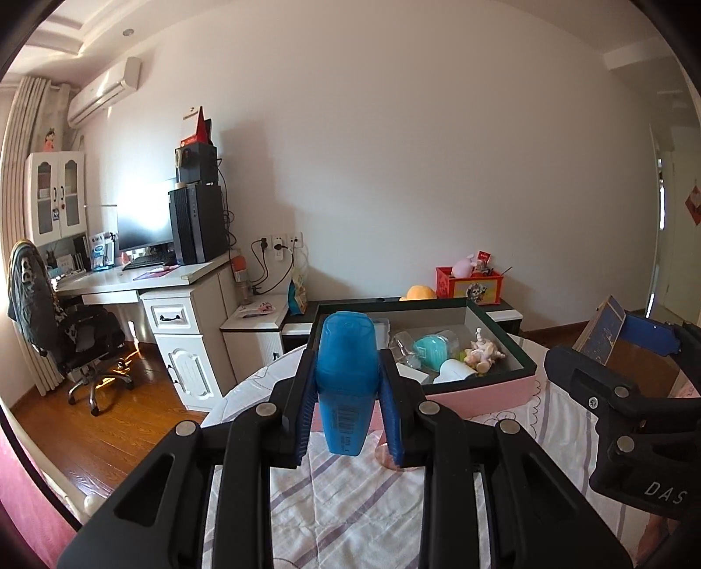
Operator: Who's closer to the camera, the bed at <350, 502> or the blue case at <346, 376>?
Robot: The blue case
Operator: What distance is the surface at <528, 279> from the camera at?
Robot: 1.47 metres
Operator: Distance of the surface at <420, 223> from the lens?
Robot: 1.39 metres
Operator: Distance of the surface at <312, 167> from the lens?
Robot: 1.31 metres
